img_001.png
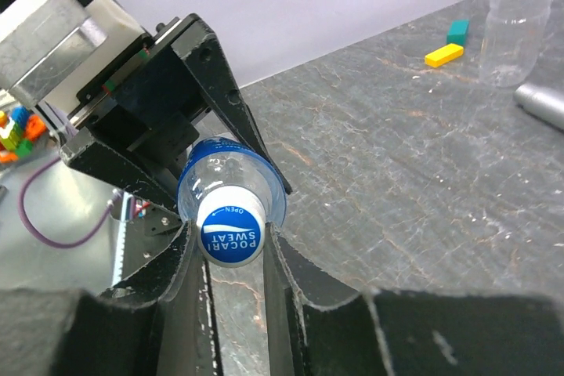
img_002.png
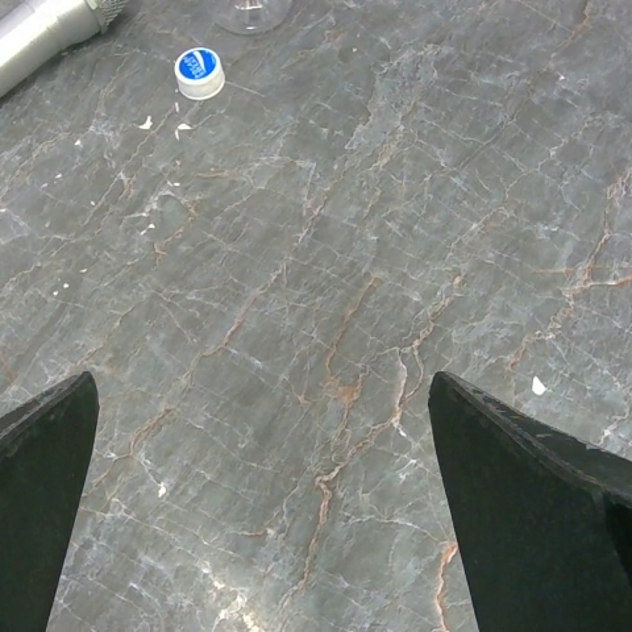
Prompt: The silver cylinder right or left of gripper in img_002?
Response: left

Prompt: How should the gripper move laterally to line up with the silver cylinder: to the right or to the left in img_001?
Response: right

